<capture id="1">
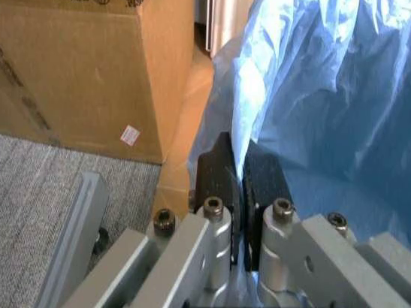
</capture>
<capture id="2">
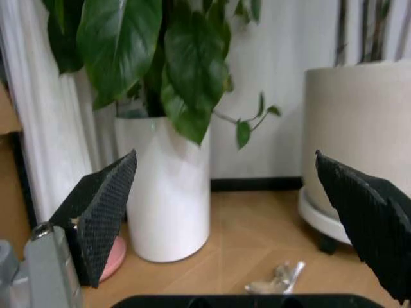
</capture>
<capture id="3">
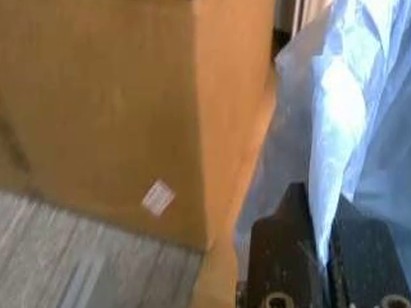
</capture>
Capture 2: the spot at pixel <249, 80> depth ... 114.7 cm.
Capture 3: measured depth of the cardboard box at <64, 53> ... 50.2 cm.
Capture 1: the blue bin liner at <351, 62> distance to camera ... 17.1 cm.
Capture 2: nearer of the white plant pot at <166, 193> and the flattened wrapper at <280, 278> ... The flattened wrapper.
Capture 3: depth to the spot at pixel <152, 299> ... 56.7 cm.
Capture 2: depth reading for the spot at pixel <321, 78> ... 71.7 cm.
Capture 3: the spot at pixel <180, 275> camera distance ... 58.3 cm.
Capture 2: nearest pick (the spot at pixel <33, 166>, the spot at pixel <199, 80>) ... The spot at pixel <199, 80>.
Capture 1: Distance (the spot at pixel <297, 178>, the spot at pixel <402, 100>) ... 10.0 cm.
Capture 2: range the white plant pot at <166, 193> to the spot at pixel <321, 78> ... 61.8 cm.
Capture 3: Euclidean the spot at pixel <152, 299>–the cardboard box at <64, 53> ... 25.3 cm.
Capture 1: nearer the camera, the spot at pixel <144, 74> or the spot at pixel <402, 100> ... The spot at pixel <402, 100>.
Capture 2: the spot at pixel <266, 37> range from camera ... 108.9 cm.
